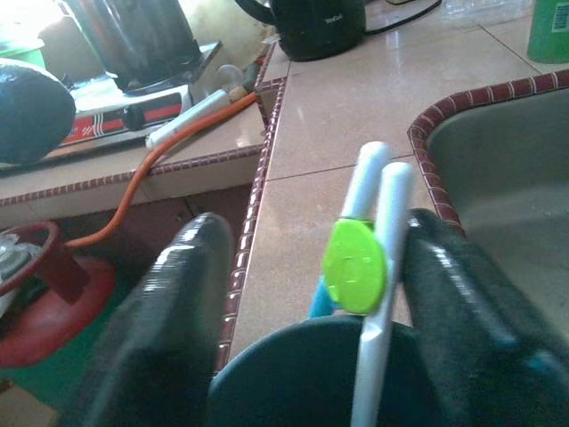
[INFO] nearer of the clip at x=356, y=263 and point x=134, y=128: the clip at x=356, y=263
[INFO] nearer of point x=451, y=261 and point x=177, y=161: point x=451, y=261
[INFO] which nearer point x=525, y=103 vs point x=361, y=239: point x=361, y=239
[INFO] point x=84, y=130 camera depth: 0.770 meters
[INFO] point x=418, y=260 depth value: 0.085 meters
